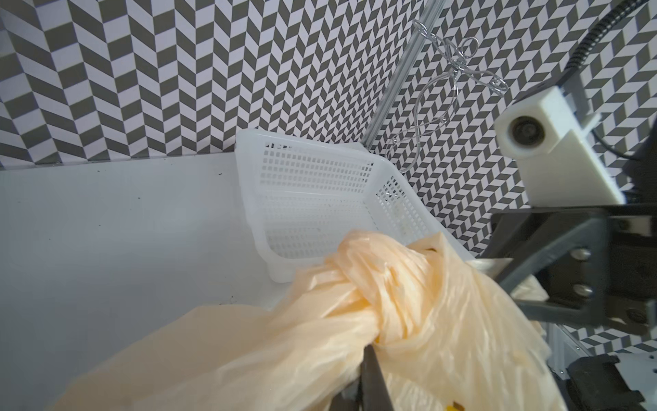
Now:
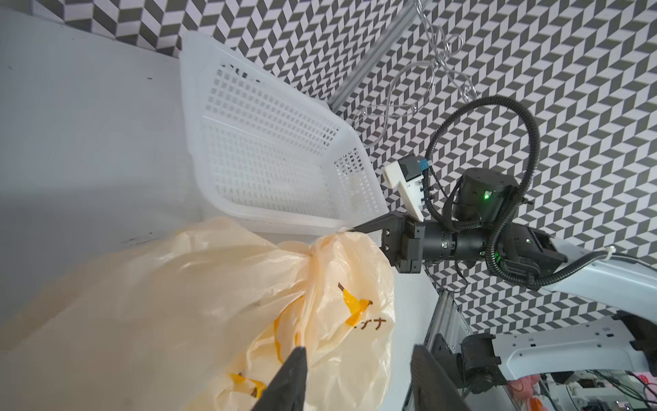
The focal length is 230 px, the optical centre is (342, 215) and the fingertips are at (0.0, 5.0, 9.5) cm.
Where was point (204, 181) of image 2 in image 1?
[263, 245]
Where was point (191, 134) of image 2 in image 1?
[248, 210]
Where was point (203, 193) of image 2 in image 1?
[262, 257]
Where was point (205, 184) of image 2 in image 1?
[264, 248]
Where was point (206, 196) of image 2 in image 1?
[264, 259]
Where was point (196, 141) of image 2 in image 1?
[253, 213]
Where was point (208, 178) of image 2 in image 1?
[266, 242]
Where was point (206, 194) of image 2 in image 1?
[264, 257]
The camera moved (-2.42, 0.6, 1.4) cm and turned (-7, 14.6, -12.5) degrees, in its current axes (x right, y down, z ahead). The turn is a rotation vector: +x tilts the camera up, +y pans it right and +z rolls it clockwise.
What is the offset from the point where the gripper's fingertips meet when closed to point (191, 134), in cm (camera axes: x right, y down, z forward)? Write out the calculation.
Same point in image 1: (248, 210)
Lens distortion: small, but non-square pixels can throw off triangulation
Depth by eye ≈ 25.4 cm
Right of the camera ≈ -16.8 cm
Down from the camera ≈ -8.4 cm
Offset = (right, down, depth) − fingertips = (-16.8, -8.4, 25.4) − (0.0, 5.0, 9.5) = (-16.8, -13.4, 15.9) cm
Between the fingers? no
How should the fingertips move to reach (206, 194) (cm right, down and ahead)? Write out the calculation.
Same point in image 1: (264, 257)
Lens distortion: small, but non-square pixels can throw off triangulation
Depth by eye ≈ 23.9 cm
Right of the camera ≈ -14.3 cm
Down from the camera ≈ -2.1 cm
Offset = (right, down, depth) − fingertips = (-14.3, -2.1, 23.9) − (0.0, 5.0, 9.5) = (-14.3, -7.1, 14.4) cm
Between the fingers? no
